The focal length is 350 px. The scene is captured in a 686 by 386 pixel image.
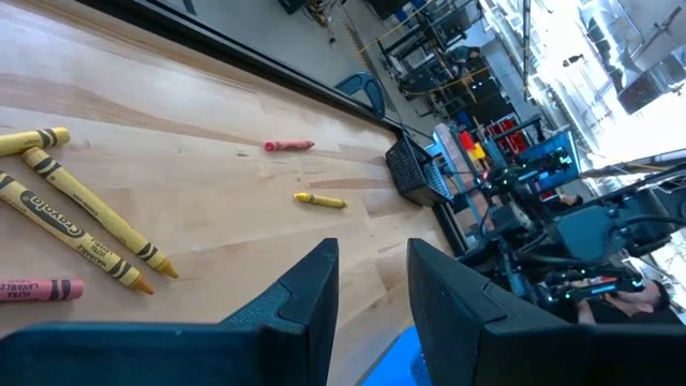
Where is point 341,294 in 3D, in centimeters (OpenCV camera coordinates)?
(-0.4, 9.3, 32.9)

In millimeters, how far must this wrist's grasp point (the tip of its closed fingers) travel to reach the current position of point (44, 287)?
140

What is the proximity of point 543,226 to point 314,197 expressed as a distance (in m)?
0.335

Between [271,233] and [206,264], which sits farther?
[271,233]

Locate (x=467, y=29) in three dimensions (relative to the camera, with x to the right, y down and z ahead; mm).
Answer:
(1607, -2185, 4517)

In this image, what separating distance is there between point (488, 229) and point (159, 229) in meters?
0.479

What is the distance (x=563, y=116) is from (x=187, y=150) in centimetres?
482.6

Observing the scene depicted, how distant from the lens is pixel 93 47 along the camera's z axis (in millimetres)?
225

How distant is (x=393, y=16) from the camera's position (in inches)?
199.11

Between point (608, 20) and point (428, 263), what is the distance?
486.6cm

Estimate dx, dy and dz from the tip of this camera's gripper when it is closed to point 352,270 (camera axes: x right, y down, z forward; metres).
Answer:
(-0.003, 0.059, 0.257)

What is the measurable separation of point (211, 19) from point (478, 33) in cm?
357.8

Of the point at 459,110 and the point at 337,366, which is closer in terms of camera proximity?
the point at 337,366

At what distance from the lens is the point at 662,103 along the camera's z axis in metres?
3.424

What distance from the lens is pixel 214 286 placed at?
220 mm

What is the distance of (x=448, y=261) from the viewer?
3.38 inches

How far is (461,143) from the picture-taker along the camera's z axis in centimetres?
202.5

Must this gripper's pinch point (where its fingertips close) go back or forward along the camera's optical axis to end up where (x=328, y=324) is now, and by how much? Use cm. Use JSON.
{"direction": "back", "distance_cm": 3.2}

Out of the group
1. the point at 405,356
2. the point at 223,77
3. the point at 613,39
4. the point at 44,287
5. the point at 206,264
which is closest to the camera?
the point at 44,287

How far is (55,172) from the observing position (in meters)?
0.167

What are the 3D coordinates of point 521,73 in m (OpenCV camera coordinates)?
(2.186, -1.523, 4.273)

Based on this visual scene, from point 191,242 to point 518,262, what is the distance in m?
0.432

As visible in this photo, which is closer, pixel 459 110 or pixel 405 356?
pixel 405 356

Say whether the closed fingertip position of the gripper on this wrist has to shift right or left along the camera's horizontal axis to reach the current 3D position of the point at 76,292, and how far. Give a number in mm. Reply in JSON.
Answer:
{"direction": "left", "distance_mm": 129}

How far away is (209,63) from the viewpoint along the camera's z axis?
1.062 ft

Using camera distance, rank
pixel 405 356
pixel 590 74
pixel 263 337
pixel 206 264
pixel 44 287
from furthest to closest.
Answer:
pixel 590 74
pixel 405 356
pixel 206 264
pixel 44 287
pixel 263 337

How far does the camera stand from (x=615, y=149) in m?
3.917
